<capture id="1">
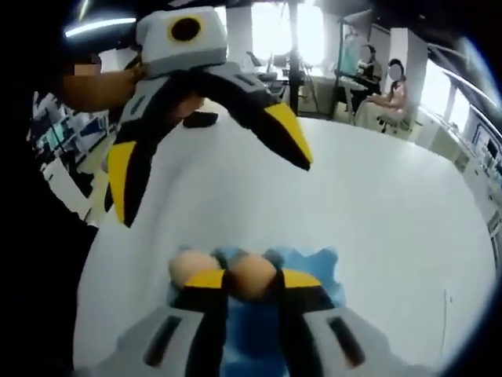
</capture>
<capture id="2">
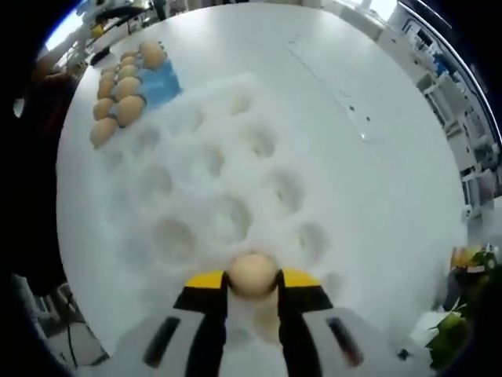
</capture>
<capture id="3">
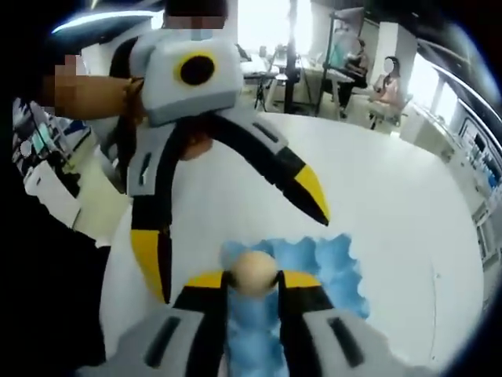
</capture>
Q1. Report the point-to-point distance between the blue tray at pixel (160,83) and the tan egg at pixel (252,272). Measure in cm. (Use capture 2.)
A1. 24.3

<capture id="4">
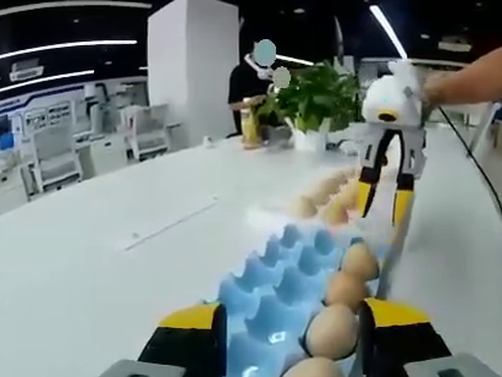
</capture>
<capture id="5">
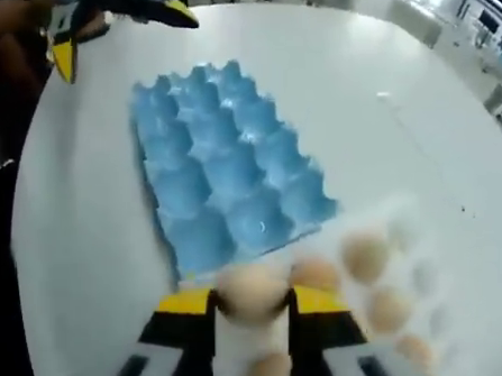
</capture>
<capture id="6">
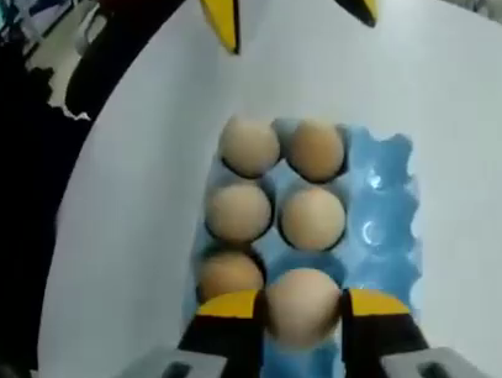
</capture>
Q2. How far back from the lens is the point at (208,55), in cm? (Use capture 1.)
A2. 11.1

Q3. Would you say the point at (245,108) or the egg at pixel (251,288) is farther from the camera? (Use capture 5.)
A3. point at (245,108)

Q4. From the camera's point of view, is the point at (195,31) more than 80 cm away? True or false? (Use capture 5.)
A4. false

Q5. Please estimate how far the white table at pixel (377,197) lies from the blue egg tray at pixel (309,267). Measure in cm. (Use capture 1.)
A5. 17.3

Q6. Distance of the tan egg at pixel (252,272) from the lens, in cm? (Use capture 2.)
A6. 9.7

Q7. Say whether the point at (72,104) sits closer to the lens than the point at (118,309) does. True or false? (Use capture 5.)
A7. false

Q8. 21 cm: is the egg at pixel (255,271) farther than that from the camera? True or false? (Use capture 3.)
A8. false

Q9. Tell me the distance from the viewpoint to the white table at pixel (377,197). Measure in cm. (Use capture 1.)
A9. 20.7

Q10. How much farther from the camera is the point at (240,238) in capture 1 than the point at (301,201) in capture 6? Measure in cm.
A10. 3.1

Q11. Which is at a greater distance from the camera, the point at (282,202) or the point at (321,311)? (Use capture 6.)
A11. point at (282,202)

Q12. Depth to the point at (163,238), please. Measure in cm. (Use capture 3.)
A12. 9.4

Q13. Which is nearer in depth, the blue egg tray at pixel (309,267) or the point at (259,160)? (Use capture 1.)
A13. blue egg tray at pixel (309,267)

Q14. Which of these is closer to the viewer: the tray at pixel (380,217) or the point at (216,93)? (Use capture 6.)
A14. tray at pixel (380,217)

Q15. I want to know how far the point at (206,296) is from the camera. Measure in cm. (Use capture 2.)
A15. 7.5

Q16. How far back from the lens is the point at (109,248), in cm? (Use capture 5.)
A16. 18.1

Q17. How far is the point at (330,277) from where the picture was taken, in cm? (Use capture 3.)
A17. 13.7

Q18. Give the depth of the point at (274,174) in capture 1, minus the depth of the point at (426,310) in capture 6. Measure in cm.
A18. 10.1

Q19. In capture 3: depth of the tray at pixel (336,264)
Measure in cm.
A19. 15.9

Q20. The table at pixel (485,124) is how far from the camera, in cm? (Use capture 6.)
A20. 18.7

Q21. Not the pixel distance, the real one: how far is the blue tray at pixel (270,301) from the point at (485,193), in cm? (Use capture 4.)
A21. 59.0

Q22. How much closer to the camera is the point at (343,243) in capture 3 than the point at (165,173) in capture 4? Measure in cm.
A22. 63.9

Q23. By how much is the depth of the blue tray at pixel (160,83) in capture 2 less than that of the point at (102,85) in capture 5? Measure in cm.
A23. 12.7

